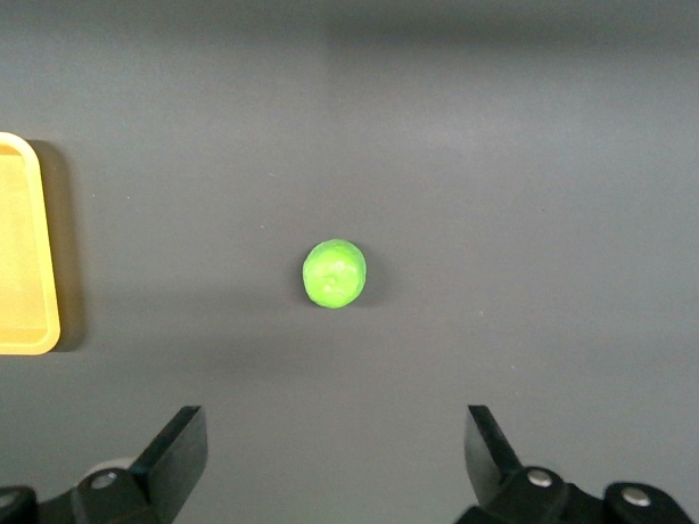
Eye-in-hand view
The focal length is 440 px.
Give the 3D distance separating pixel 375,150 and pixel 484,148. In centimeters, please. 12.8 cm
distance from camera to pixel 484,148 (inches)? 20.3 in
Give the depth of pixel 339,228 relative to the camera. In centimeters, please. 53.6 cm
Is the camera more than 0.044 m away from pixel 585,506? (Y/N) Y
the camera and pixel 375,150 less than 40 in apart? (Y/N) Y
